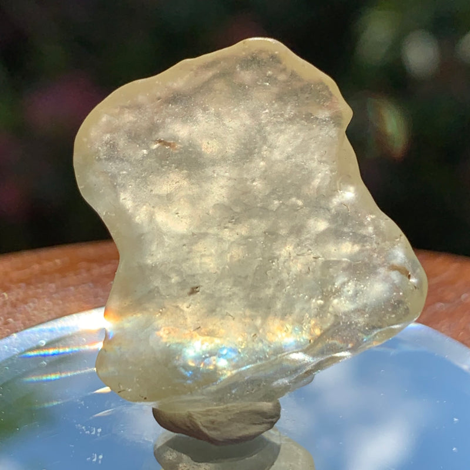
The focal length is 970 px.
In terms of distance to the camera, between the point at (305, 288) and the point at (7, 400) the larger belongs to the point at (7, 400).
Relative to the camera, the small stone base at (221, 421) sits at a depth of 78 mm.
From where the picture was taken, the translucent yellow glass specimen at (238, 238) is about 75 mm away.
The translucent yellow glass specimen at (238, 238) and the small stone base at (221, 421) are 15 mm apart.
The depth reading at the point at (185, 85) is 76 mm.
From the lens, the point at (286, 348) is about 73 mm away.
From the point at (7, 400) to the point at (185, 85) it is 39 mm.
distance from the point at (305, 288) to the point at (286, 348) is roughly 5 mm
